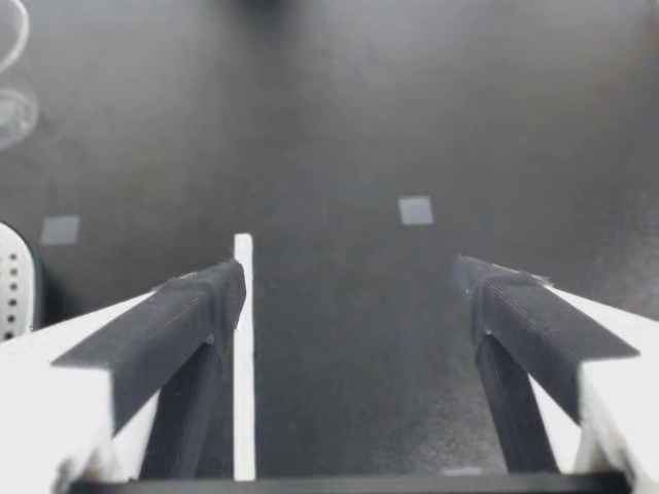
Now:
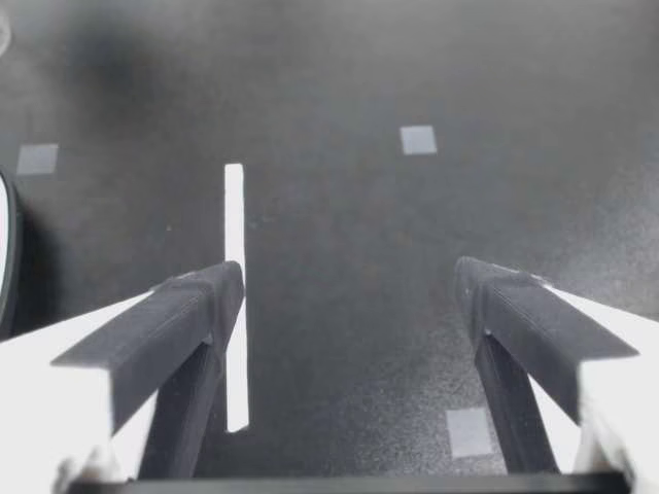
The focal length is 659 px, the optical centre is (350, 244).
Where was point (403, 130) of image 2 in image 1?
[401, 202]
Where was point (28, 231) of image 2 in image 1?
[51, 296]
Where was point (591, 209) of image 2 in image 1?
[577, 275]
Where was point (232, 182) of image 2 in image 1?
[241, 251]
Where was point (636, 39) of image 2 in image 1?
[615, 117]
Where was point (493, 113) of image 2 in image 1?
[484, 186]
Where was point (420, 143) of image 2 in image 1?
[418, 214]
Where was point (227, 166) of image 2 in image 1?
[236, 236]
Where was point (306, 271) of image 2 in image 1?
[310, 334]
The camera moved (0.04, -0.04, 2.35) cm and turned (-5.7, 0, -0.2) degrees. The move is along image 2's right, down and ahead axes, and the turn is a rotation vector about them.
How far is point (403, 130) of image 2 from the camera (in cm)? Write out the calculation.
Match in image 1: (401, 202)
Lens distortion: small
With the camera's turn undone = (401, 202) rotated by (5.7, 0, 0.2) degrees = (402, 136)
Disparity in y = 136 − 130 = 6 px, too small to triangulate
Depth by eye ≈ 37.3 cm
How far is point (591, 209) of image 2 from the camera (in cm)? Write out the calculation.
Match in image 1: (577, 275)
Lens distortion: small
With the camera's turn undone = (577, 275) rotated by (5.7, 0, 0.2) degrees = (577, 210)
Disparity in x = 577 − 591 = -14 px
Pixels from centre = 577 − 350 = 227 px
Depth = (focal length × move right − pixels from centre × move ahead) / disparity = (659 × 0.04 − 227 × 2.35) / (-14) = (26.36 − 533.45) / (-14) = -507.09 / (-14) = 36.2 cm
